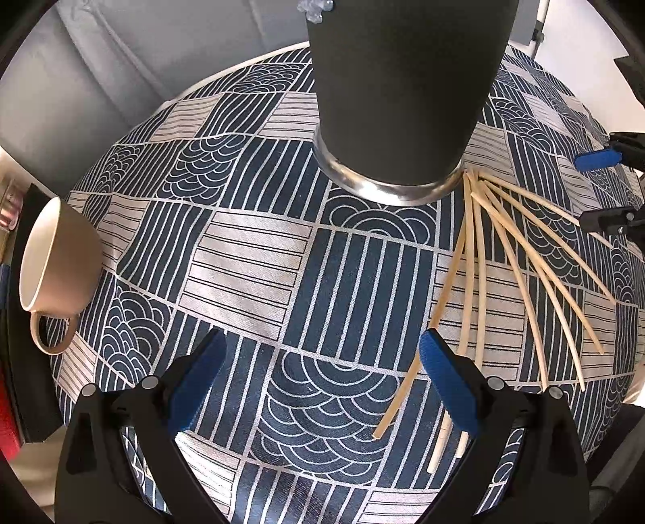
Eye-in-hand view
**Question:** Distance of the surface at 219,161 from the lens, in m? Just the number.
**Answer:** 0.184

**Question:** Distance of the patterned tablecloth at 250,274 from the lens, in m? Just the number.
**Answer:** 0.148

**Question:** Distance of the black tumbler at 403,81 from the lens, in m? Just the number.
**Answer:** 0.079

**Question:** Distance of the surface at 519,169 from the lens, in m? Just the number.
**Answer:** 0.158

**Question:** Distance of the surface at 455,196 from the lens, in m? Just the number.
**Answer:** 0.154

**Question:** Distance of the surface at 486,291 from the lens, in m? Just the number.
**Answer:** 0.130

